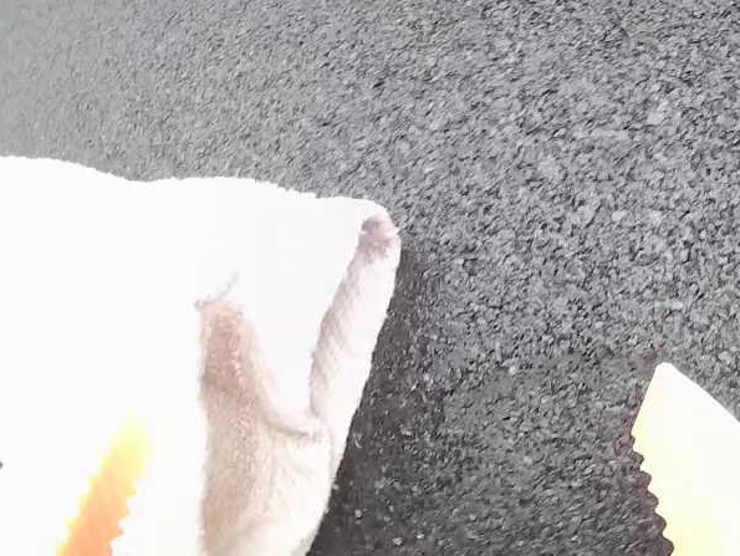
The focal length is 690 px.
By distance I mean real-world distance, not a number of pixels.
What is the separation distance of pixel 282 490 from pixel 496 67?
0.100 m

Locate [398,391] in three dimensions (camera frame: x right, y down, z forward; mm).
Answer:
(6, 22, 134)

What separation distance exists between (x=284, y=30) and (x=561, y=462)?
0.135 meters

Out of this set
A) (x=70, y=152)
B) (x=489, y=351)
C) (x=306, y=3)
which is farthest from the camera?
(x=70, y=152)

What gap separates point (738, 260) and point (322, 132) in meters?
0.100

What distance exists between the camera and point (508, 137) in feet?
0.449

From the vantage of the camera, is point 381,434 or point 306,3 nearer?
point 381,434

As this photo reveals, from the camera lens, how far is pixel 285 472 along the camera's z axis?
0.131 m

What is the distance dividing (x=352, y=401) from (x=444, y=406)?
0.020m

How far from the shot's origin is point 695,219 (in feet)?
0.369

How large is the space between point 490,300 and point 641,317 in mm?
30

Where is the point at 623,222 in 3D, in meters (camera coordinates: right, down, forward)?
(0.047, -0.011, 0.120)

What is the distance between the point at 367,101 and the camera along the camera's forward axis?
0.158m

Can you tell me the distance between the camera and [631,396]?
0.365ft

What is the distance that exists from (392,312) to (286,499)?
4.4 cm

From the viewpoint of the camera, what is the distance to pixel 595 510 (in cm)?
10.9

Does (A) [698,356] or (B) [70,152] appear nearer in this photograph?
(A) [698,356]

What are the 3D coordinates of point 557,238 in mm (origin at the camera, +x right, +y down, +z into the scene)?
(35, -8, 126)

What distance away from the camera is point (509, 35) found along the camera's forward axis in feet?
0.469

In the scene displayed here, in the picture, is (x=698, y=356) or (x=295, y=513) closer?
(x=698, y=356)

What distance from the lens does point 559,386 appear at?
119mm

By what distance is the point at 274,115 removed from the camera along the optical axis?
172 millimetres

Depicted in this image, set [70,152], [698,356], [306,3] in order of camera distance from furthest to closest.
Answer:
1. [70,152]
2. [306,3]
3. [698,356]
